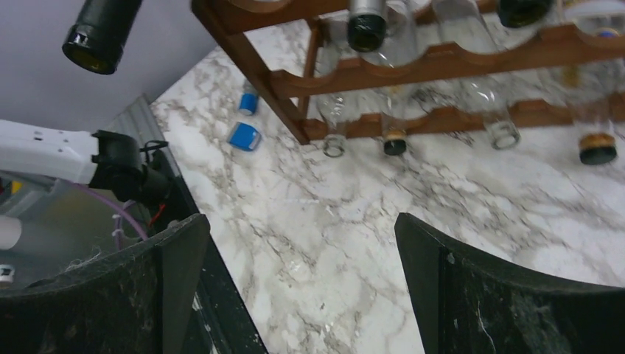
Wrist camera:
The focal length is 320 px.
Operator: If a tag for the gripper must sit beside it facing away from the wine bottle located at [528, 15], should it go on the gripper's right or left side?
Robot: left
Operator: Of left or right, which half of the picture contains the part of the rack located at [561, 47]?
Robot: right
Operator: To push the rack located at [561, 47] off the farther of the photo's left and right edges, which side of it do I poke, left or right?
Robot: right
